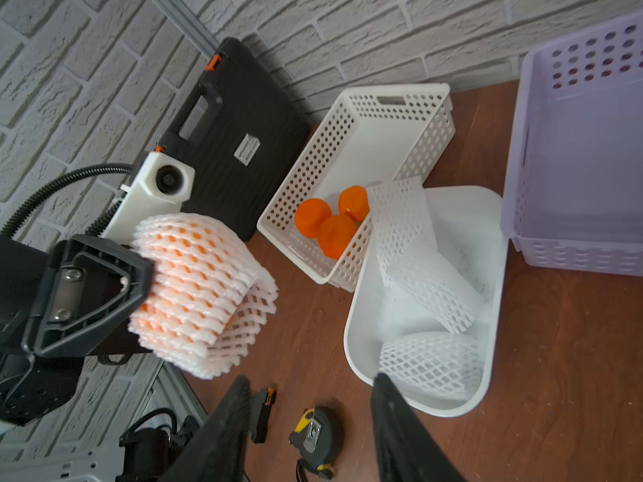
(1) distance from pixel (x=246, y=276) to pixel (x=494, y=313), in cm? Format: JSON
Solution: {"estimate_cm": 24.3}
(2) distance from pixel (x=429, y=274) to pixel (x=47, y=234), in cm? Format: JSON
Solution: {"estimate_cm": 70.7}
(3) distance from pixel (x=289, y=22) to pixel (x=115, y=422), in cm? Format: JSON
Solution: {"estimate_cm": 97.3}
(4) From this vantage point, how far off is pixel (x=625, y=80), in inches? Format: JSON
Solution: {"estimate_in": 12.9}
